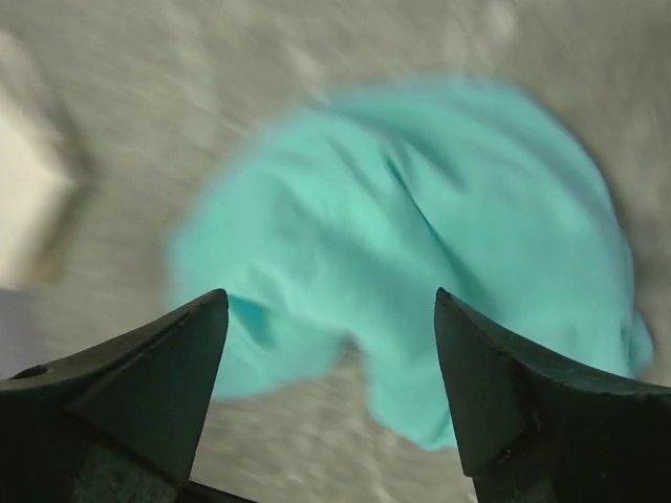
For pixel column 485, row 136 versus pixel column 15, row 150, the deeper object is pixel column 15, row 150.
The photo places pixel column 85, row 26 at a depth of 19.3 inches.
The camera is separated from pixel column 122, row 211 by 20.3 inches.
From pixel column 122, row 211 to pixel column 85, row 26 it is 8.8 inches.
